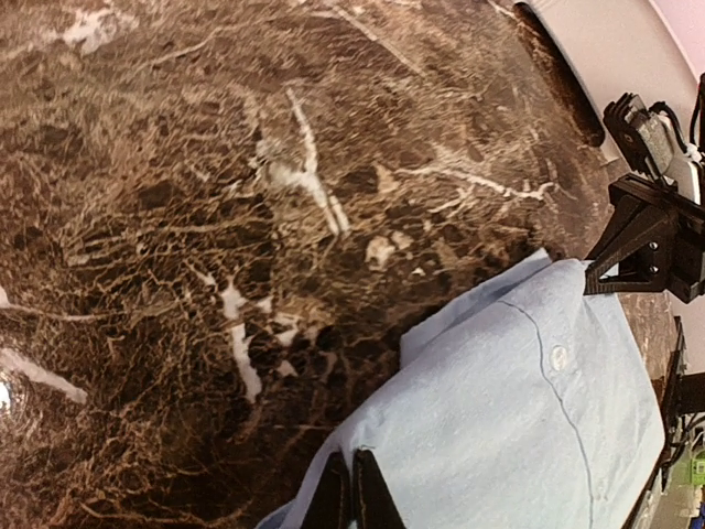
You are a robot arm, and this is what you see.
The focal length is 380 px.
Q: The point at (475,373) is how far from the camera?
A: about 137 mm
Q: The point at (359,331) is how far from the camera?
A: about 144 mm
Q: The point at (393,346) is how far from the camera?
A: about 151 mm
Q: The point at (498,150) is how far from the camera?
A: about 239 mm
